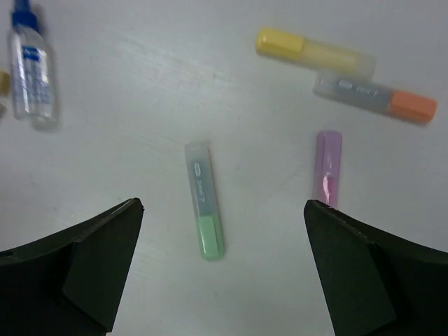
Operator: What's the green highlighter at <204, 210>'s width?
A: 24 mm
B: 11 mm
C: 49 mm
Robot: A: 24 mm
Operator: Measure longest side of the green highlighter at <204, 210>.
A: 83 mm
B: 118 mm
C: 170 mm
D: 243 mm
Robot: B: 118 mm
